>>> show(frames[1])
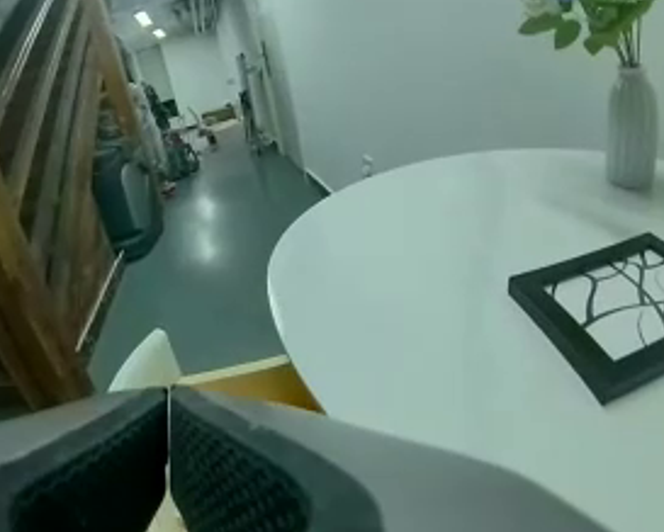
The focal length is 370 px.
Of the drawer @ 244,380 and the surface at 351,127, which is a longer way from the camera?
the surface at 351,127
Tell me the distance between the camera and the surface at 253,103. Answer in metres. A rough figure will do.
around 3.6 meters
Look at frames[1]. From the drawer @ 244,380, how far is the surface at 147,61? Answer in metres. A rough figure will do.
around 4.7 meters
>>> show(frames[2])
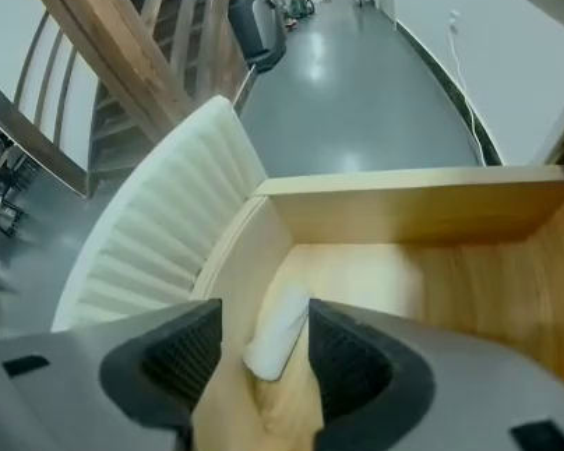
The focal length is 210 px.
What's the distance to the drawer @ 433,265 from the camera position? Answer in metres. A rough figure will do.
around 0.2 meters
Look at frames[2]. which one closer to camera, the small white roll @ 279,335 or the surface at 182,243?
the surface at 182,243
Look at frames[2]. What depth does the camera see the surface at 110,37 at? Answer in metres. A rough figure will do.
around 0.3 meters
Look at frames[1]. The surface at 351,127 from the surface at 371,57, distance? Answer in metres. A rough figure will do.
around 0.4 meters
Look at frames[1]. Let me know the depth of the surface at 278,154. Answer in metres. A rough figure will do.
around 3.7 meters
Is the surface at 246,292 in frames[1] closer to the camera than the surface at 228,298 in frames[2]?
no
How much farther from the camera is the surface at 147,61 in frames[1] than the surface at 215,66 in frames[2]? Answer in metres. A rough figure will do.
2.7 meters
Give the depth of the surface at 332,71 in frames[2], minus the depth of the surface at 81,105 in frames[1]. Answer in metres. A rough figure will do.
-0.3 meters
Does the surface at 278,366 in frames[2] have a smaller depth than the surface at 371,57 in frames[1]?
yes
